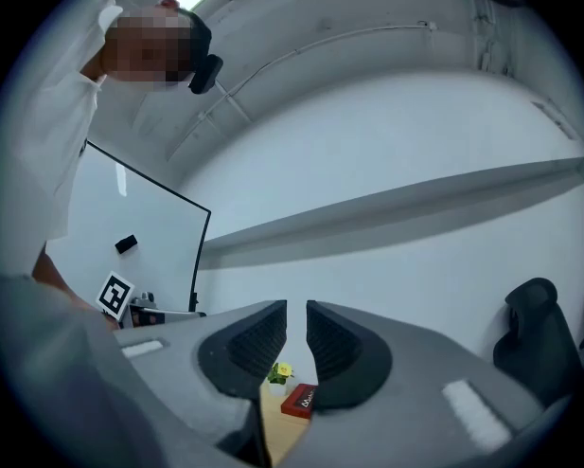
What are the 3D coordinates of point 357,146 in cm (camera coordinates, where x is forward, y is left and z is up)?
(59.6, -32.0, 43.1)

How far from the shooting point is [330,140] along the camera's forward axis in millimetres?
702

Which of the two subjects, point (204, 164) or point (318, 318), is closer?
point (318, 318)

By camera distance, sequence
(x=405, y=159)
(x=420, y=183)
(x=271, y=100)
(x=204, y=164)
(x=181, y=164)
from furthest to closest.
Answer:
(x=181, y=164), (x=204, y=164), (x=271, y=100), (x=405, y=159), (x=420, y=183)

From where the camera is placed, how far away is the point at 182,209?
799 mm

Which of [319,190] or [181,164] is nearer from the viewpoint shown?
[319,190]

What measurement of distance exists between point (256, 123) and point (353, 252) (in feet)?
5.888

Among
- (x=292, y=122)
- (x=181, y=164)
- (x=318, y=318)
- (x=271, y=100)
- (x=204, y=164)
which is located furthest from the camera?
(x=181, y=164)

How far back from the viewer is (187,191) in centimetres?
167.0

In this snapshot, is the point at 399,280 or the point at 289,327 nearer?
the point at 399,280

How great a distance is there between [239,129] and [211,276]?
188.1 cm

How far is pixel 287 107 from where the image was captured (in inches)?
49.78

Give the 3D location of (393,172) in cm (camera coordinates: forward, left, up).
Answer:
(45.7, -39.3, 23.6)

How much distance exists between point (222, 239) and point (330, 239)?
0.658 metres

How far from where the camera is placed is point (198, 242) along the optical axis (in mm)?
862

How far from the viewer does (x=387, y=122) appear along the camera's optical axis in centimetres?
56.1

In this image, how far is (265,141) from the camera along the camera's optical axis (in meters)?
1.079

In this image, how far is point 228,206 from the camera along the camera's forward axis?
36.33 inches

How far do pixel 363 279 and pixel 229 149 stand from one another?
1849 millimetres

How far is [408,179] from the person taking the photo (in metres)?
0.417

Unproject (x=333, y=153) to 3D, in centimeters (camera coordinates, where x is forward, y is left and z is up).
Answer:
(65.1, -21.1, 41.3)

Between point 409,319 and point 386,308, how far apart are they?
0.097 meters

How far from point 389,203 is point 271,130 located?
3.966 ft
